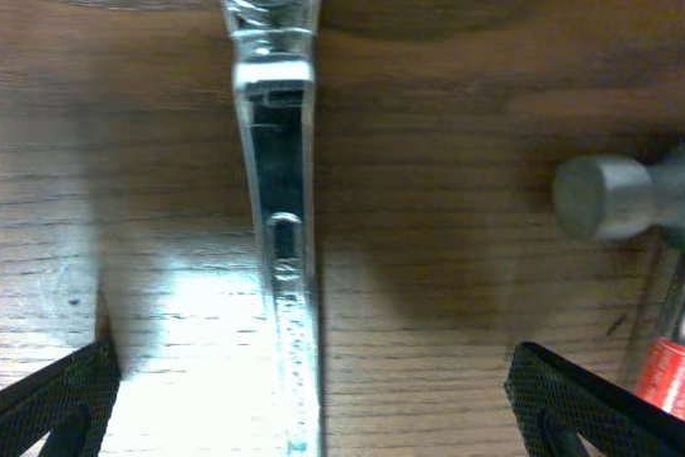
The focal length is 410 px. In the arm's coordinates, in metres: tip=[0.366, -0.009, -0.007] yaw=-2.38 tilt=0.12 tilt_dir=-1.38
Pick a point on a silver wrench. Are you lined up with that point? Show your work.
Silver wrench: pixel (270, 24)
Where the gripper would land: (306, 369)
Error right in the image ≈ -0.007 m
Error up in the image ≈ 0.073 m
Image right, in the arm's axes = (cos(yaw), sin(yaw)) = (cos(-2.38), sin(-2.38)) = (-0.724, -0.690)
Image up, in the arm's axes = (-sin(yaw), cos(yaw)) = (0.690, -0.724)
Move = error right × image right + error up × image up = -0.007 × (-0.724, -0.690) + 0.073 × (0.690, -0.724) = (0.055, -0.048) m
Goal = tip + move = (0.366, -0.009) + (0.055, -0.048) = (0.421, -0.057) m
Distance to move = √(0.055² + (-0.048)²) = 0.073 m
Lined up (within 0.02 m)? 0.073 ≥ 0.02, so no
